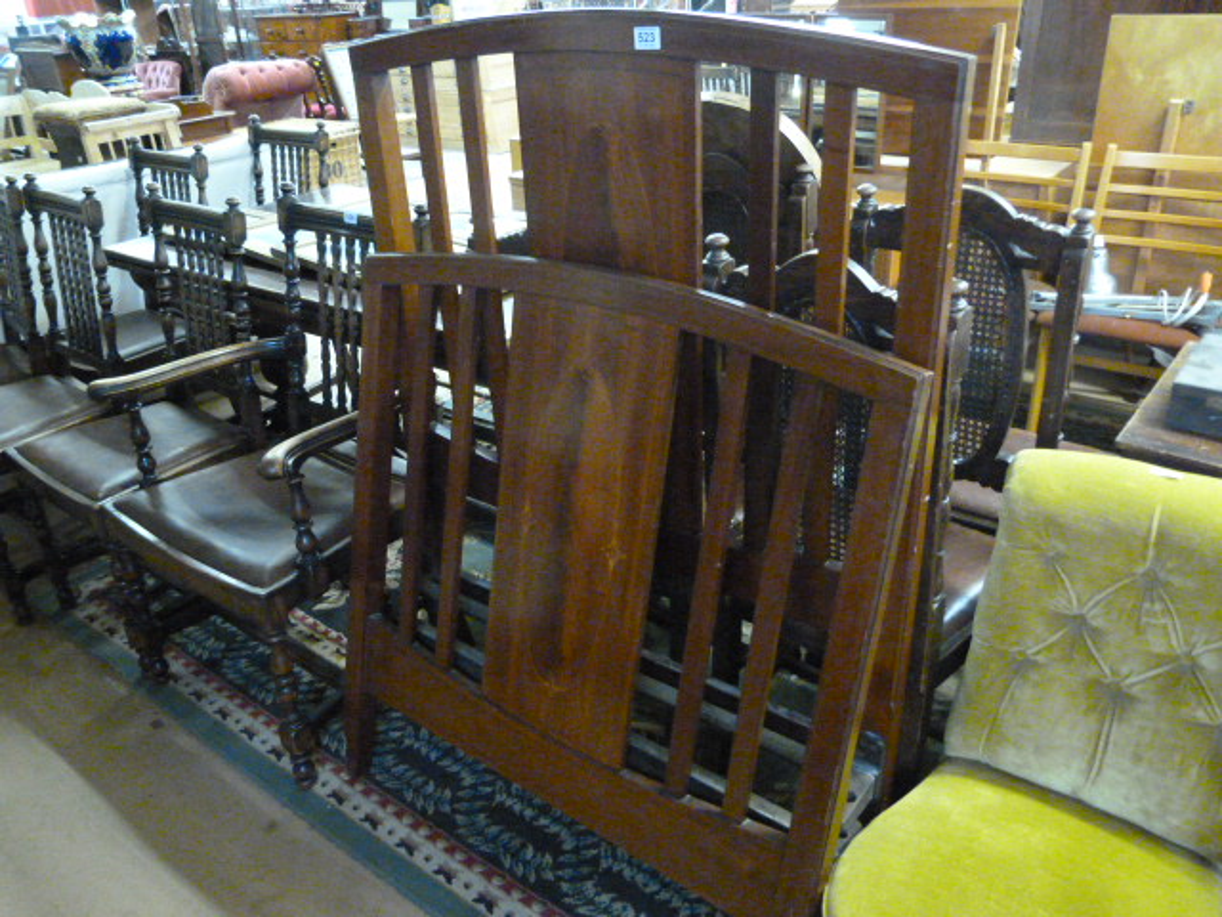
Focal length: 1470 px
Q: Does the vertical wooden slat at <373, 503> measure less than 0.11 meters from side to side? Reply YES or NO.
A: YES
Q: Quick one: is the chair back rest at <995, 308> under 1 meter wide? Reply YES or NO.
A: YES
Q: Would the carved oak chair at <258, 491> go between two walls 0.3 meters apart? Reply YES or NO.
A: NO
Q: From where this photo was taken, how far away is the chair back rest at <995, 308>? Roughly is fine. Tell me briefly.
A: The depth is 2.6 meters.
